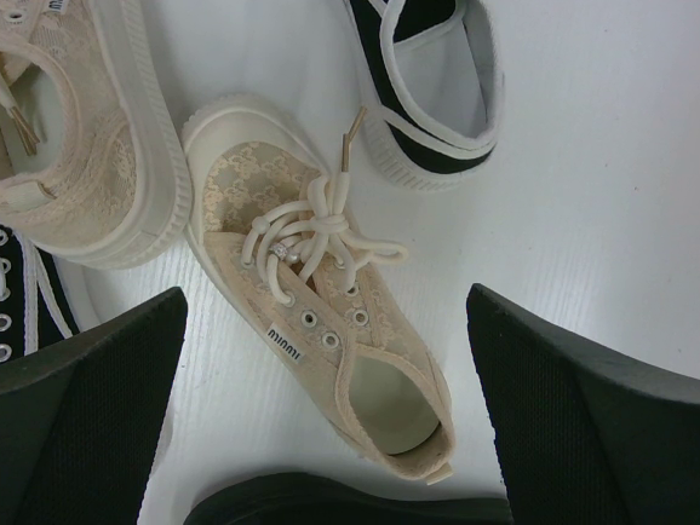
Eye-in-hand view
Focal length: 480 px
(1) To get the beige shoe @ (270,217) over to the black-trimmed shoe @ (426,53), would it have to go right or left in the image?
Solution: Right
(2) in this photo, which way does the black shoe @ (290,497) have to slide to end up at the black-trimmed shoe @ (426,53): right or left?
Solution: Right
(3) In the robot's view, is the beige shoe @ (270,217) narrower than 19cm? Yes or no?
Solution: Yes
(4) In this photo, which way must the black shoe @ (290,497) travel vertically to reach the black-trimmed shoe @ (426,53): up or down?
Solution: Up
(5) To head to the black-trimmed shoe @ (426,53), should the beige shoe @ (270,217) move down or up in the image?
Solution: Up
